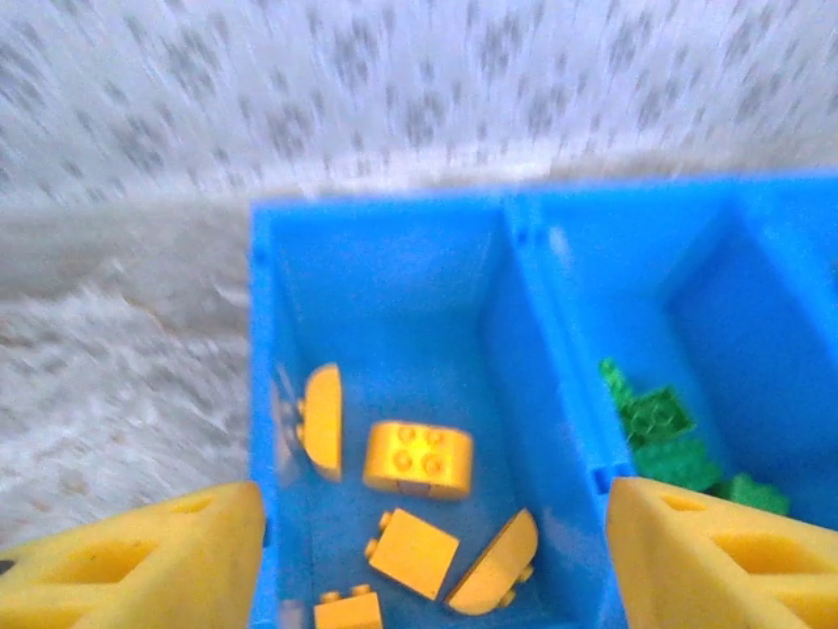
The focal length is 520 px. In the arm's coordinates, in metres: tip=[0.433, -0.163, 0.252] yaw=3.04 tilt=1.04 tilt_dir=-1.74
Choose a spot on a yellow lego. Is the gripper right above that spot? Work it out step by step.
Yellow lego: at (414, 553)
Spot straight below the gripper: (392, 607)
Error right in the image ≈ 0.010 m
Error up in the image ≈ 0.022 m
Image right, in the arm's axes = (cos(yaw), sin(yaw)) = (cos(3.04), sin(3.04)) = (-0.995, 0.101)
Image up, in the arm's axes = (-sin(yaw), cos(yaw)) = (-0.101, -0.995)
Move = error right * image right + error up * image up = 0.010 * (-0.995, 0.101) + 0.022 * (-0.101, -0.995) = (-0.012, -0.021) m
New position = tip + move = (0.433, -0.163) + (-0.012, -0.021) = (0.421, -0.184) m
Length of the move = sqrt((-0.012)^2 + (-0.021)^2) = 0.024 m
Lined up (within 0.02 m)? 0.024 >= 0.02, so no
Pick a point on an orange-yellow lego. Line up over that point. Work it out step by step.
Orange-yellow lego: at (485, 590)
Spot straight below the gripper: (392, 607)
Error right in the image ≈ 0.047 m
Error up in the image ≈ 0.006 m
Image right, in the arm's axes = (cos(yaw), sin(yaw)) = (cos(3.04), sin(3.04)) = (-0.995, 0.101)
Image up, in the arm's axes = (-sin(yaw), cos(yaw)) = (-0.101, -0.995)
Move = error right * image right + error up * image up = 0.047 * (-0.995, 0.101) + 0.006 * (-0.101, -0.995) = (-0.047, -0.001) m
New position = tip + move = (0.433, -0.163) + (-0.047, -0.001) = (0.386, -0.164) m
Length of the move = sqrt((-0.047)^2 + (-0.001)^2) = 0.047 m
Lined up to begin with (within 0.02 m)? 0.047 >= 0.02, so no
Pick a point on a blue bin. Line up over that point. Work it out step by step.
Blue bin: at (466, 311)
Spot straight below the gripper: (392, 607)
Error right in the image ≈ 0.048 m
Error up in the image ≈ 0.190 m
Image right, in the arm's axes = (cos(yaw), sin(yaw)) = (cos(3.04), sin(3.04)) = (-0.995, 0.101)
Image up, in the arm's axes = (-sin(yaw), cos(yaw)) = (-0.101, -0.995)
Move = error right * image right + error up * image up = 0.048 * (-0.995, 0.101) + 0.190 * (-0.101, -0.995) = (-0.067, -0.184) m
New position = tip + move = (0.433, -0.163) + (-0.067, -0.184) = (0.366, -0.347) m
Length of the move = sqrt((-0.067)^2 + (-0.184)^2) = 0.196 m
Lined up to begin with (within 0.02 m)? 0.196 >= 0.02, so no
